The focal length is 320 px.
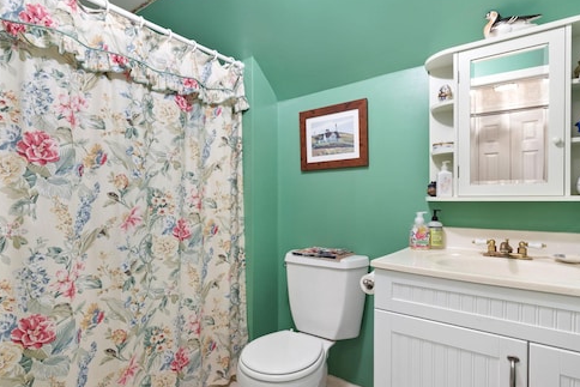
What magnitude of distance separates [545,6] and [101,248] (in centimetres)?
202

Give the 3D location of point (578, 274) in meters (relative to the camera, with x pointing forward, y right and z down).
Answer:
(1.08, 1.01, 0.29)

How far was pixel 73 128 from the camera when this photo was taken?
4.25ft

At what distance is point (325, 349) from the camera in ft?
4.88

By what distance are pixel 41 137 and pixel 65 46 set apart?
0.36 meters

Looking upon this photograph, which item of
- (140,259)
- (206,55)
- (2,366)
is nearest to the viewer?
(2,366)

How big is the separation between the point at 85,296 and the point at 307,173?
1.28 meters

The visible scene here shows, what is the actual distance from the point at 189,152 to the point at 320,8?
97cm

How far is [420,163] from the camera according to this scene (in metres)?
1.58

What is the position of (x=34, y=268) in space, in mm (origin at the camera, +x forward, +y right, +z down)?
(1186, -934, 278)

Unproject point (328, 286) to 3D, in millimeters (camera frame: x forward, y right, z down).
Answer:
(1628, 202, 484)

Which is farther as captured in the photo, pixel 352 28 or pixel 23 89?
pixel 352 28

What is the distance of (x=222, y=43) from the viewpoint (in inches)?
77.8

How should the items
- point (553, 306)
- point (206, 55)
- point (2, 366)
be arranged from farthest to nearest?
point (206, 55), point (2, 366), point (553, 306)

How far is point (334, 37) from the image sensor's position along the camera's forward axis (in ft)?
5.42

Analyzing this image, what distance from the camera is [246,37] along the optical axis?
1869 millimetres

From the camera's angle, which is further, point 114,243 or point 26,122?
point 114,243

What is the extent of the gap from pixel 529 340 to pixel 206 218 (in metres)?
1.50

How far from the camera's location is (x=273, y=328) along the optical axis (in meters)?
2.06

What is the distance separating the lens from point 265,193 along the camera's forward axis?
2.04 metres

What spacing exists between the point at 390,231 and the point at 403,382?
73 cm

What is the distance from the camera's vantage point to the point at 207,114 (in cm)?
181

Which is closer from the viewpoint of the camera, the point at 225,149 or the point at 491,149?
the point at 491,149
